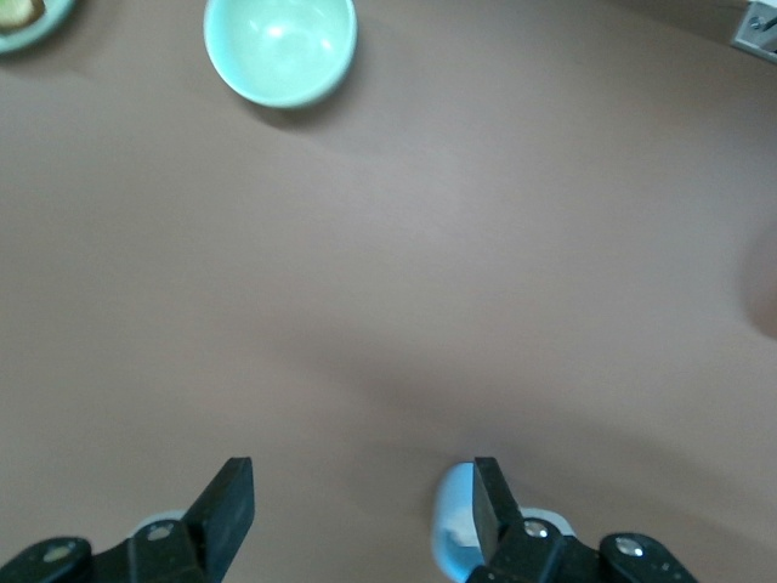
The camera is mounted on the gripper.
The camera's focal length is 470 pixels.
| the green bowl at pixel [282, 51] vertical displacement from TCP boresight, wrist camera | 27.4 cm up |
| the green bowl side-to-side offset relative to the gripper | 9.7 cm to the left |
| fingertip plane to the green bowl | 31.5 cm |
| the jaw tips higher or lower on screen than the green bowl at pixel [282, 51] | lower |
